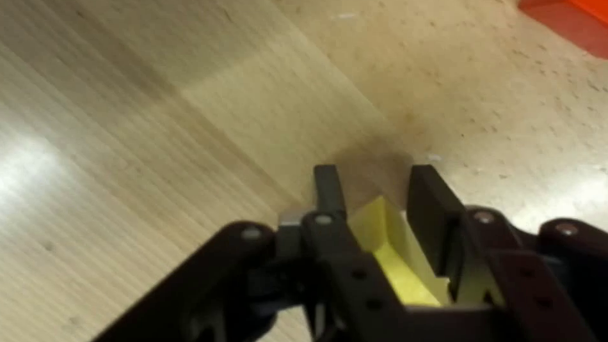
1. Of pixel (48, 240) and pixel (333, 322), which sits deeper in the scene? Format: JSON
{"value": "pixel (48, 240)"}
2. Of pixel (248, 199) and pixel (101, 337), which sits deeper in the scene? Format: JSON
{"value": "pixel (248, 199)"}
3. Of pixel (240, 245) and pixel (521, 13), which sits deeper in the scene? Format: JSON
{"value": "pixel (521, 13)"}
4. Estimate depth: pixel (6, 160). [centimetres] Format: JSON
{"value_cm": 16.5}
